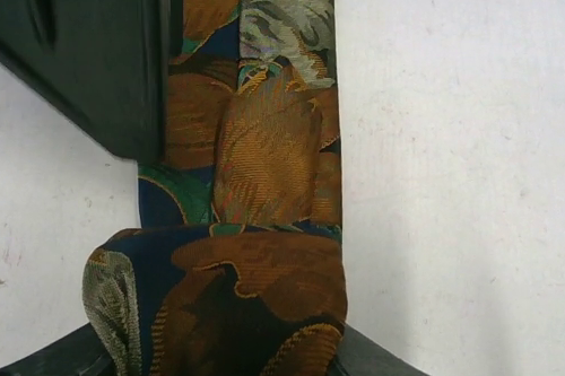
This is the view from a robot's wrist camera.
The separation between the fingertips and the fabric @ (215, 287) measures 0.056 metres.
